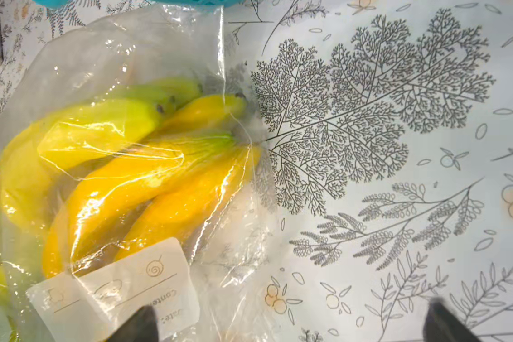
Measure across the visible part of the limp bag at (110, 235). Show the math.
Physical size ≈ 17.0 cm
Edges: (2, 258), (260, 204)
Apparent size = sqrt((260 - 2)^2 + (258 - 204)^2) = 264 px
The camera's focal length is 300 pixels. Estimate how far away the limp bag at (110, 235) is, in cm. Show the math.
Depth = focal length * physical size / apparent size = 300 * 17.0 / 264 = 19.3 cm
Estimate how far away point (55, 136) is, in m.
0.166
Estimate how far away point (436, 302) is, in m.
0.152
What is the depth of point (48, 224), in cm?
18.5
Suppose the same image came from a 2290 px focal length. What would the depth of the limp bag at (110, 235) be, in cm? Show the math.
Depth = focal length * physical size / apparent size = 2290 * 17.0 / 264 = 147.5 cm
